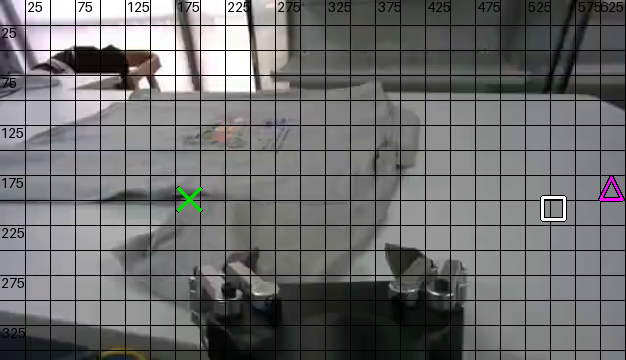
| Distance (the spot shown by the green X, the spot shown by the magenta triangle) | 42.2 centimeters. |
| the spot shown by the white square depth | 29.7 centimeters. |
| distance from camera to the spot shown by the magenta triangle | 32.4 centimeters. |
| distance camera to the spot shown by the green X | 31.4 centimeters. |
